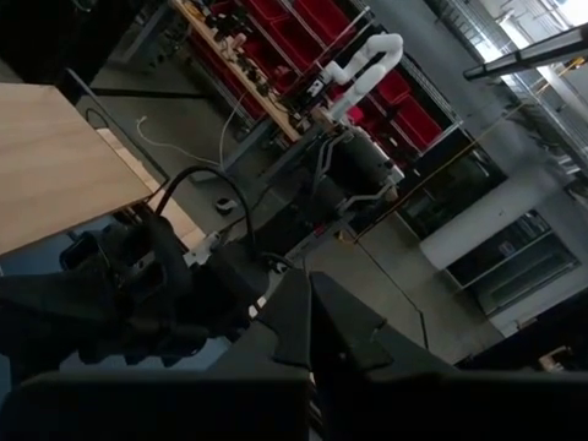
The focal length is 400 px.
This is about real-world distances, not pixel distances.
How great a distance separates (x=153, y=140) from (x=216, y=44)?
2.674ft

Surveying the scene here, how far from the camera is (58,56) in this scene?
2.028 meters

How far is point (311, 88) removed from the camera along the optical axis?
2610 mm

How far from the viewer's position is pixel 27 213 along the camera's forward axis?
1.171 feet

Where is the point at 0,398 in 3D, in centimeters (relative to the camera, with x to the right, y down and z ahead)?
(-28.9, 17.5, 37.2)

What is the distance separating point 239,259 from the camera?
375 mm

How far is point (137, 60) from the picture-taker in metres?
3.530

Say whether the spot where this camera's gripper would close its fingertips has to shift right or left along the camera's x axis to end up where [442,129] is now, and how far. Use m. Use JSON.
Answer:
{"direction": "right", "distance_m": 1.504}

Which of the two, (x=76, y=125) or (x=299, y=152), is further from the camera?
(x=299, y=152)

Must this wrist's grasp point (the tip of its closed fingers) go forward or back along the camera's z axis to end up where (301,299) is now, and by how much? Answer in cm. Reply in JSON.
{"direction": "back", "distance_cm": 2.3}

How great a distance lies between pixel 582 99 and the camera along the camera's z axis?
12.072 ft

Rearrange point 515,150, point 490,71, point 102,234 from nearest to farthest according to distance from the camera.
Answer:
point 102,234 → point 490,71 → point 515,150

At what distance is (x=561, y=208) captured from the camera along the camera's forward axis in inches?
188.29

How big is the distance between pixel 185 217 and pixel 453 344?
4522mm

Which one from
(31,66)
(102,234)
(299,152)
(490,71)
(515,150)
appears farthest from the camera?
(515,150)

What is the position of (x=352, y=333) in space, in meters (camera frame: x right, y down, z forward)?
(0.010, 0.020, 0.071)

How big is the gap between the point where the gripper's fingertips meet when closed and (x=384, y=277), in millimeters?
4590

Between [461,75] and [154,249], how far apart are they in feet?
15.945

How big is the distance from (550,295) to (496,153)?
1.927 metres

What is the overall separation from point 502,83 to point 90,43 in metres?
4.174

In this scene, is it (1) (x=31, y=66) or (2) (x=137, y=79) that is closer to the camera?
(1) (x=31, y=66)

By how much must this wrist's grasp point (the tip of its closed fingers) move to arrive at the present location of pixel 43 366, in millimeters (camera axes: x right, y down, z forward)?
(-193, 89, 175)

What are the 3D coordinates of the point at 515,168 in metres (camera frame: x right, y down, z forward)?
(2.578, -0.608, 4.723)

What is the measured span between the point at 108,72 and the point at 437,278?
174.16 inches

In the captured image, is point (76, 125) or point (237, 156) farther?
point (237, 156)

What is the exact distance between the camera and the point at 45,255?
0.514 meters

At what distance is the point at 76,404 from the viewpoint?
0.034 meters
